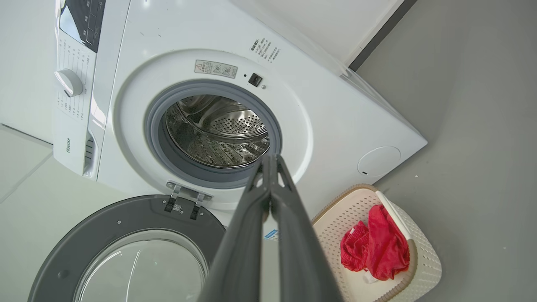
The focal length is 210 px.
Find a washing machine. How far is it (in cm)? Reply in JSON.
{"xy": [193, 95], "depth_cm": 45.5}
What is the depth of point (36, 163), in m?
1.062
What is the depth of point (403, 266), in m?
0.443
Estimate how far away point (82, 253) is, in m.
0.474
